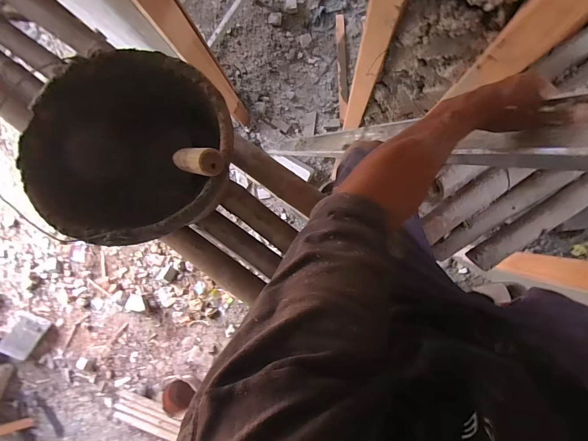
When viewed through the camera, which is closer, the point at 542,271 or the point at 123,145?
the point at 123,145

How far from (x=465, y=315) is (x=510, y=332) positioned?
5.7cm

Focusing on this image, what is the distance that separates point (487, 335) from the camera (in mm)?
420

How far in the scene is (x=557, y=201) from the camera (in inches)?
24.04

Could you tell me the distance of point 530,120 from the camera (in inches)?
13.72

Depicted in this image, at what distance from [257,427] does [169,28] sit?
1.40m

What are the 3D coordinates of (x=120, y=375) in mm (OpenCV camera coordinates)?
(-1278, 1143, 2376)

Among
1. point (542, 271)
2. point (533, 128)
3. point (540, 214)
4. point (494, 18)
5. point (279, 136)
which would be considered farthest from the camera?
point (279, 136)

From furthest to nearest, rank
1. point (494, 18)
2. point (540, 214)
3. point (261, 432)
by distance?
point (540, 214) → point (494, 18) → point (261, 432)

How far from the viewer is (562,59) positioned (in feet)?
2.02

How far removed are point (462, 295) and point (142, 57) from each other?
1.862ft

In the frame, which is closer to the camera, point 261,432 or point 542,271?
point 261,432

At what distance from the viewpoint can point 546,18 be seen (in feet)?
1.10

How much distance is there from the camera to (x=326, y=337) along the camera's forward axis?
0.18m

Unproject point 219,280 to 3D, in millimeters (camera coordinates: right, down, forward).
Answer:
(-141, 114, 610)

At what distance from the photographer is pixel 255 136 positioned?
7.630ft

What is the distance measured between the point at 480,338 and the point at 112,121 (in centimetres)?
64.2

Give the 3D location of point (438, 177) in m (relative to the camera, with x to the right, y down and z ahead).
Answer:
(0.280, -0.082, 0.622)

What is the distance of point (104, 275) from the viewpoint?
2388mm

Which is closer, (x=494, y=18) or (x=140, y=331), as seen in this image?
(x=494, y=18)

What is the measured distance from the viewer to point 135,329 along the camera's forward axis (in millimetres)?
2356

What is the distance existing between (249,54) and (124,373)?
8.259 feet

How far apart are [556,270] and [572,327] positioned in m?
1.00
